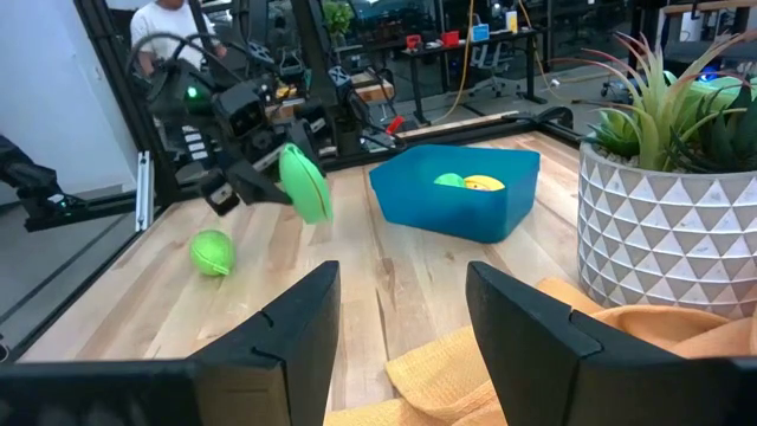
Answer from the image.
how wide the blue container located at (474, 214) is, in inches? 7.6 inches.
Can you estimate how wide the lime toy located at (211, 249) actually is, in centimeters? 5.0 centimeters.
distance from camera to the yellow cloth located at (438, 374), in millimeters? 272 millimeters.
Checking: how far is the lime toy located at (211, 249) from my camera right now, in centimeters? 45.7 centimeters.
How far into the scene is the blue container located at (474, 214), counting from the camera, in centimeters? 41.2 centimeters.
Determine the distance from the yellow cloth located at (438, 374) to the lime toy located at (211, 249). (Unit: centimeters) 31.2 centimeters.
